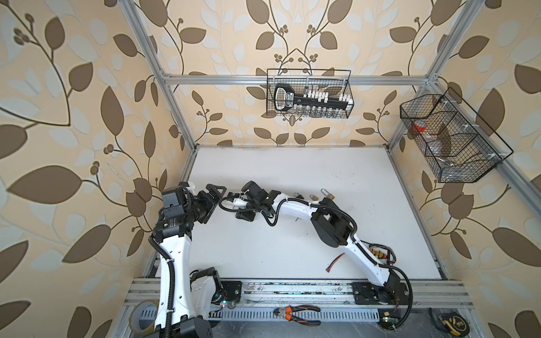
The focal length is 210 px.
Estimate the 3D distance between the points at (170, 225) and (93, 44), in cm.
59.5
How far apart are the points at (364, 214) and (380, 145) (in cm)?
52.1
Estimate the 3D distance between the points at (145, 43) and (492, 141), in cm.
128.9
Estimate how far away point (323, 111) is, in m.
0.898
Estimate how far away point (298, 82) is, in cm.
93.3
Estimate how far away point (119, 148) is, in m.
0.715
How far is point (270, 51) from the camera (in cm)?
85.3
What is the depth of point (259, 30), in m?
0.802
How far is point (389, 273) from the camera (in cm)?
65.5
